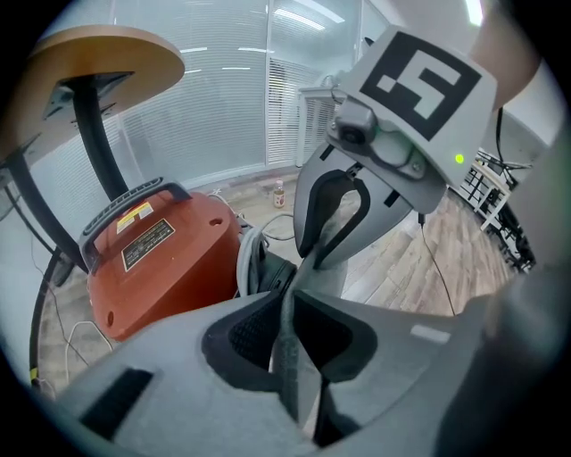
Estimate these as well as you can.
Of the spot at (362, 236) and the spot at (274, 137), the more remote from the camera is the spot at (274, 137).
From the camera's viewpoint, the closer of the spot at (325, 151) and the spot at (401, 305) is the spot at (325, 151).
From where the picture was taken, the spot at (355, 250) is about 10.9cm away.
The image puts the spot at (232, 279) at a depth of 11.8cm.
The distance between the lens and the spot at (370, 166) is 8.6cm.
